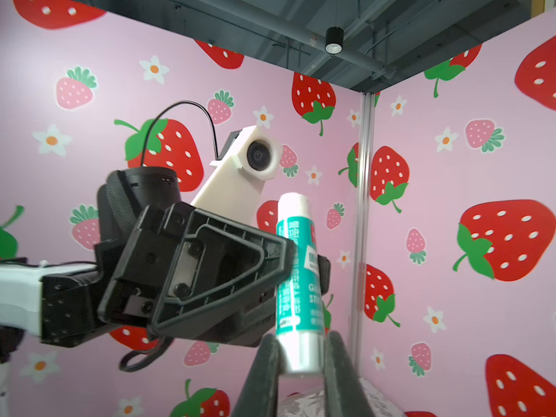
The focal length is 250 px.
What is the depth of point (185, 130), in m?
0.61
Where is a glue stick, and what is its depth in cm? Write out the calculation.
Pixel: (300, 310)
Opposite edges: (300, 194), (300, 377)
Size in pixels = 377 - 194 = 183 px
Physical size ≈ 7.5 cm
Distance from the camera = focal length · physical size / size in pixels = 250 · 7.5 / 183 = 10.2 cm
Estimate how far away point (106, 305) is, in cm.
13.3
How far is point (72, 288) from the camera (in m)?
0.21
